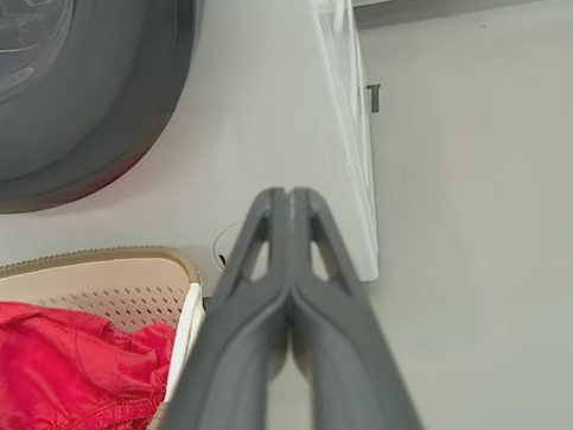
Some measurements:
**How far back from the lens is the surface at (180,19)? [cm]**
That's 39.2 cm.

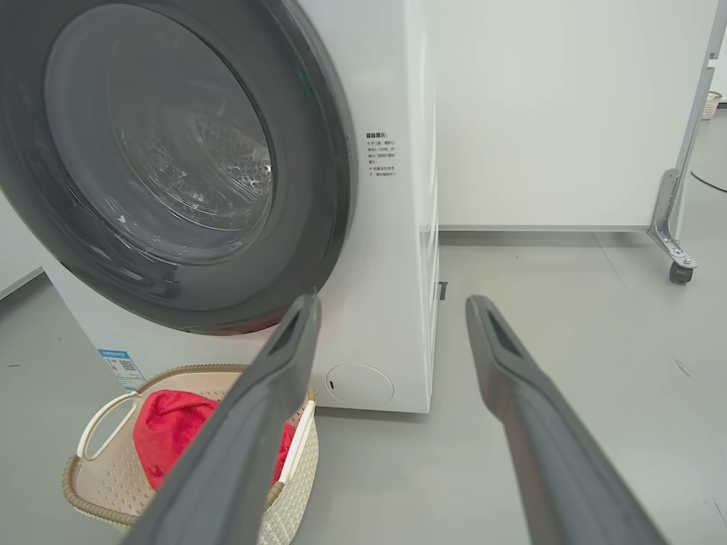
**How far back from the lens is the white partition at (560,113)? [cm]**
That's 87.9 cm.

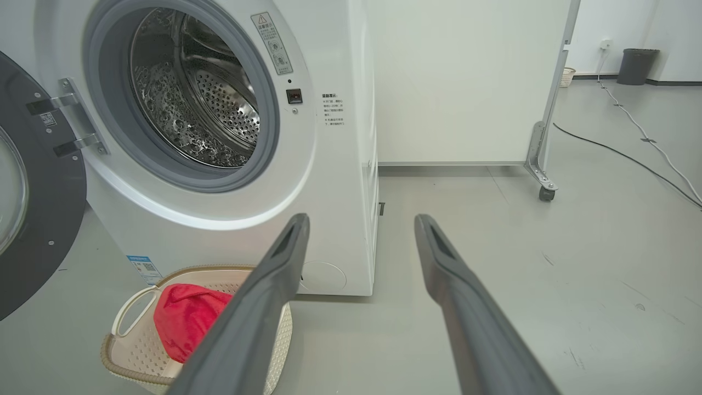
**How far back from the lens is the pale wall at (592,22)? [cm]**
That's 236.2 cm.

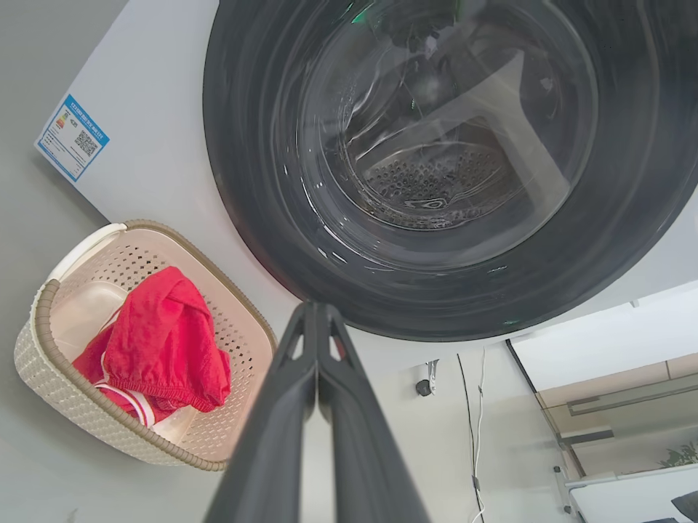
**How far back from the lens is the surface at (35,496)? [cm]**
That's 31.7 cm.

